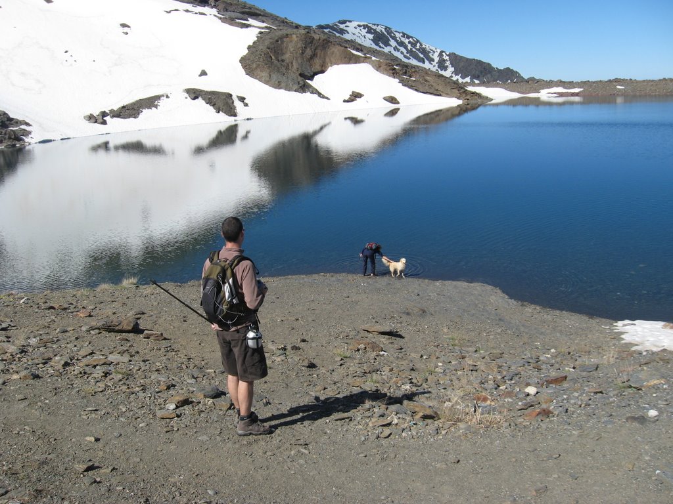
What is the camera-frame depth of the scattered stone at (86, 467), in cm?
519.9
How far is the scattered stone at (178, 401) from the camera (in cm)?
693.4
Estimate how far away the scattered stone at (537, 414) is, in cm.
714.5
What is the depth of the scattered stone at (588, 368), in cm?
924.2
